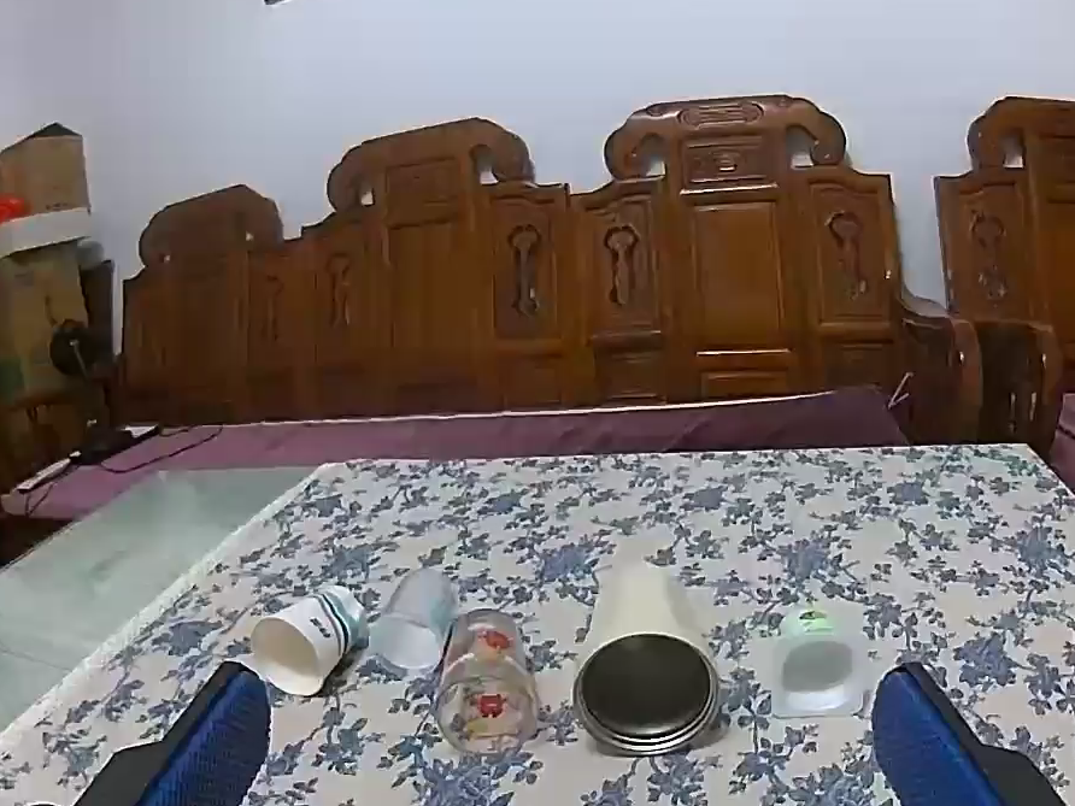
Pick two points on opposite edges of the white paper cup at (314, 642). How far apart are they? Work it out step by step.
Actual size ~ 6.0 cm
Opposite edges: (281, 609), (337, 665)
Apparent size = sqrt((337 - 281)**2 + (665 - 609)**2) = 79 px
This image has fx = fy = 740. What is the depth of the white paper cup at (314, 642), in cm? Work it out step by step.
Depth = focal length * actual size / apparent size = 740 * 6.0 / 79 = 56.2 cm
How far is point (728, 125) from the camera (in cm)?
146.3
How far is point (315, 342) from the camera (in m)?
1.809
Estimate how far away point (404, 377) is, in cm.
175.3
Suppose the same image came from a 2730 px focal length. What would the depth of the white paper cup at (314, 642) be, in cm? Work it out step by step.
Depth = focal length * actual size / apparent size = 2730 * 6.0 / 79 = 207.3 cm
